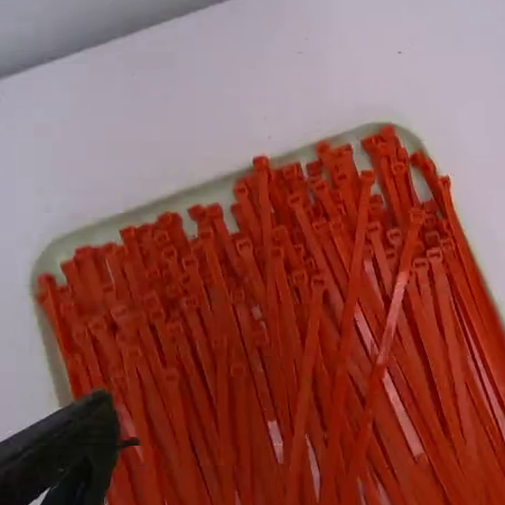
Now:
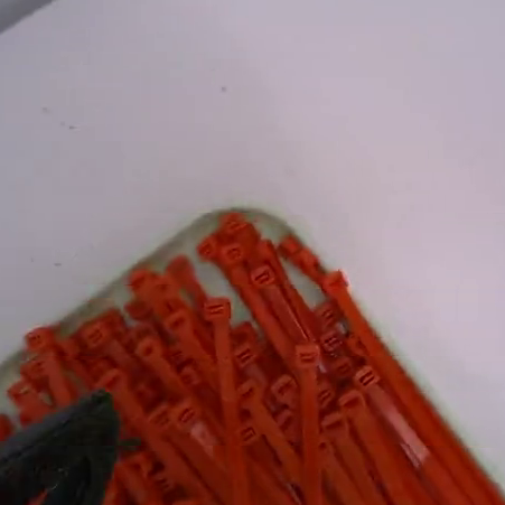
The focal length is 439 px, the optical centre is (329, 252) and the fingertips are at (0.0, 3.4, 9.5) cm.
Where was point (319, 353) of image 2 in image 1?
[423, 218]
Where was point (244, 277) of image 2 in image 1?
[387, 165]
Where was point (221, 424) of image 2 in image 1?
[352, 242]
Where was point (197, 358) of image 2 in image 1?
[347, 203]
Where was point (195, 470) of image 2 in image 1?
[329, 263]
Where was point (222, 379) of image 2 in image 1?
[359, 217]
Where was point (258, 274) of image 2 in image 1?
[395, 165]
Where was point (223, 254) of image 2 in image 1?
[378, 147]
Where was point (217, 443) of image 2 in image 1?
[347, 252]
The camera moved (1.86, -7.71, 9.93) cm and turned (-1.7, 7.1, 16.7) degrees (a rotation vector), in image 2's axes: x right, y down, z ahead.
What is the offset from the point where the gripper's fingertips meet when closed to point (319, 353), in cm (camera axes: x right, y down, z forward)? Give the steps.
Match in image 1: (423, 218)
Lens distortion: small
With the camera's turn undone = (423, 218) rotated by (1.7, -7.1, -16.7) degrees = (353, 188)
Shift in y = 188 - 353 = -165 px
Pixels from centre = 188 - 252 = -64 px
Depth = (focal length * move down - pixels from centre * move ahead) / shift = (439 * (-7.71) - (-64) * 9.93) / (-165) = (-3384.69 - (-635.52)) / (-165) = -2749.17 / (-165) = 16.7 cm
Right of the camera = (x - centre x) * depth / focal length = (319 - 329) * 16.7 / 439 = -0.4 cm
Down from the camera = (y - centre y) * depth / focal length = (353 - 252) * 16.7 / 439 = 3.8 cm
From the fingertips = (right, down, depth) - fingertips = (-0.4, 3.8, 16.7) - (0.0, 3.4, 9.5) = (-0.4, 0.4, 7.2) cm
If I closed now, would that point be between the fingertips? no
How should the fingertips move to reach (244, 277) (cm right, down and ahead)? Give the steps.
Match in image 1: (387, 165)
Lens distortion: small
With the camera's turn undone = (387, 165) rotated by (1.7, -7.1, -16.7) degrees = (304, 147)
Shift in y = 147 - 277 = -130 px
Pixels from centre = 147 - 252 = -105 px
Depth = (focal length * move down - pixels from centre * move ahead) / shift = (439 * (-7.71) - (-105) * 9.93) / (-130) = (-3384.69 - (-1042.65)) / (-130) = -2342.04 / (-130) = 18.0 cm
Right of the camera = (x - centre x) * depth / focal length = (244 - 329) * 18.0 / 439 = -3.5 cm
Down from the camera = (y - centre y) * depth / focal length = (277 - 252) * 18.0 / 439 = 1.0 cm
From the fingertips = (right, down, depth) - fingertips = (-3.5, 1.0, 18.0) - (0.0, 3.4, 9.5) = (-3.5, -2.4, 8.5) cm
If I closed now, would that point be between the fingertips? no
